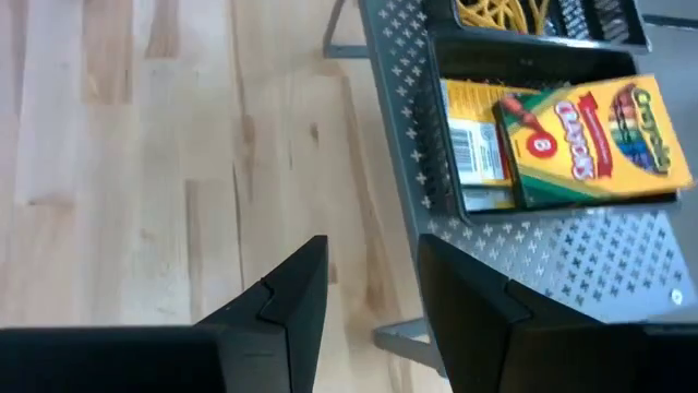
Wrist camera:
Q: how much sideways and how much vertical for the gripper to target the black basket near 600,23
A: 18.6 cm to the right; 8.5 cm up
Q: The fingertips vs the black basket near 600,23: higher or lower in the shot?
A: lower
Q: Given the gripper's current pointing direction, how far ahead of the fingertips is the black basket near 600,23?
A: 20.7 cm
